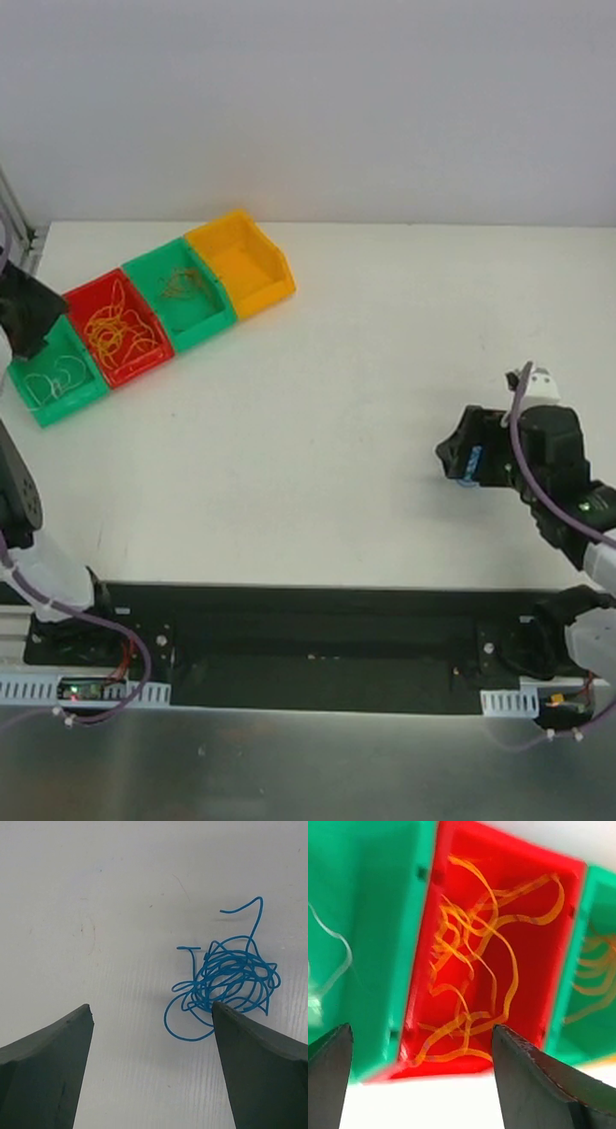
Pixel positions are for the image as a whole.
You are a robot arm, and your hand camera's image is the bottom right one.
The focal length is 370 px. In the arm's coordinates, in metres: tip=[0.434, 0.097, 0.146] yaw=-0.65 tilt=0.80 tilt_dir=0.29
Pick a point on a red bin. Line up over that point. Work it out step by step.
Red bin: pixel (540, 1011)
Going straight down, the gripper lands at: (332, 974)
Offset right in the image ≈ 0.130 m
Offset up in the image ≈ -0.031 m
Image right, in the arm's axes = (cos(yaw), sin(yaw)) = (cos(-0.65), sin(-0.65)) = (0.796, -0.605)
Image up, in the arm's axes = (-sin(yaw), cos(yaw)) = (0.605, 0.796)
Move = offset right × image right + offset up × image up = 0.130 × (0.796, -0.605) + (-0.031) × (0.605, 0.796) = (0.085, -0.103) m
New position = tip + move = (0.434, 0.097) + (0.085, -0.103) = (0.519, -0.006) m
Length of the move = √(0.085² + (-0.103)²) = 0.134 m
Lined up already (within 0.02 m)? 0.134 ≥ 0.02, so no
